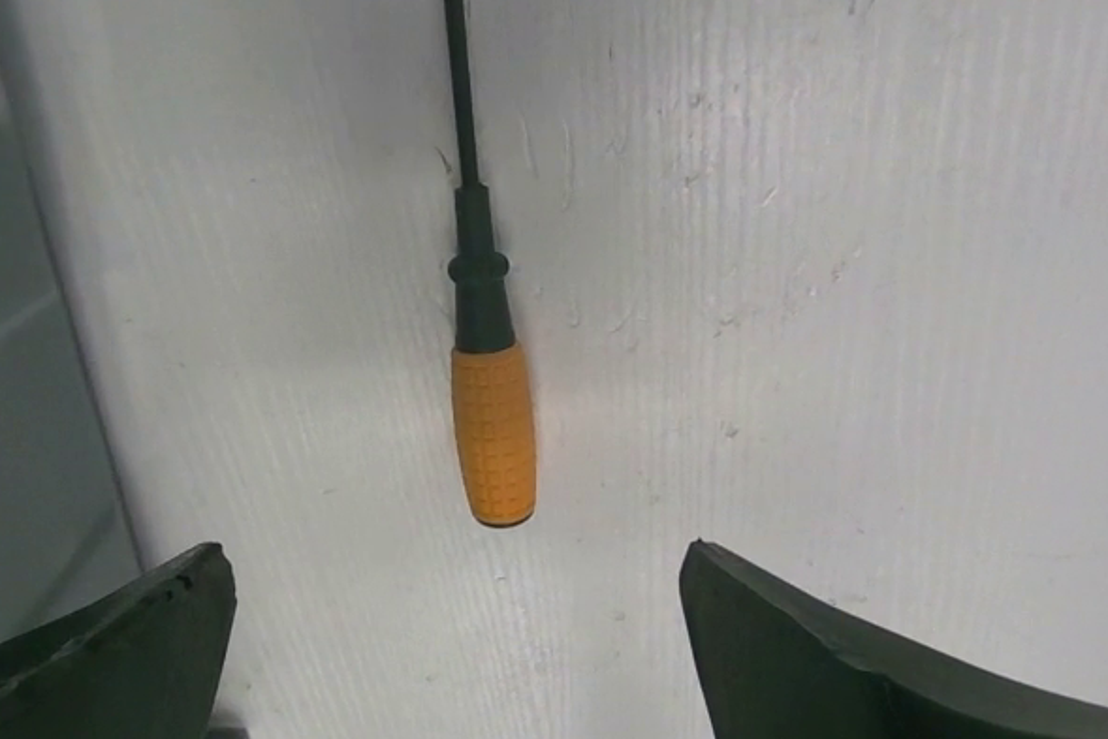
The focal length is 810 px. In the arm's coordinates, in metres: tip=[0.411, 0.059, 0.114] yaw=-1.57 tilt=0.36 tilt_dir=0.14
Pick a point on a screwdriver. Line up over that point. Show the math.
Screwdriver: pixel (493, 431)
Spot straight below the gripper: (477, 374)
Gap right in the picture ≈ 0.005 m
Gap up in the picture ≈ -0.016 m
Picture right, in the arm's axes = (cos(yaw), sin(yaw)) = (cos(-1.57), sin(-1.57)) = (0.001, -1.000)
Picture up, in the arm's axes = (-sin(yaw), cos(yaw)) = (1.000, 0.001)
Move = gap right · picture right + gap up · picture up = 0.005 · (0.001, -1.000) + (-0.016) · (1.000, 0.001) = (-0.016, -0.005) m
Goal = tip + move = (0.411, 0.059) + (-0.016, -0.005) = (0.395, 0.054) m
Length of the move = √((-0.016)² + (-0.005)²) = 0.017 m
Lined up before moving (within 0.02 m)? 0.017 < 0.02, so yes
